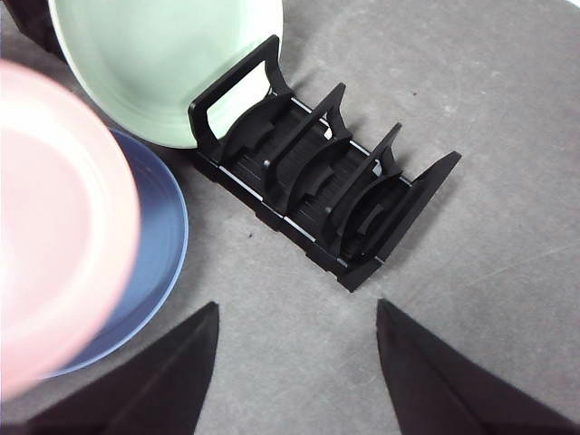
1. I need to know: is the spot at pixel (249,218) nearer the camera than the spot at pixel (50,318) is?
no
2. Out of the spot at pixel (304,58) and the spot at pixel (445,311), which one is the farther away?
the spot at pixel (304,58)
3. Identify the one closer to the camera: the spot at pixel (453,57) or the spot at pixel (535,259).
the spot at pixel (535,259)
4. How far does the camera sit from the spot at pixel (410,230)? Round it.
37 cm
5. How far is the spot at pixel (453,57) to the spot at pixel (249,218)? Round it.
31 cm
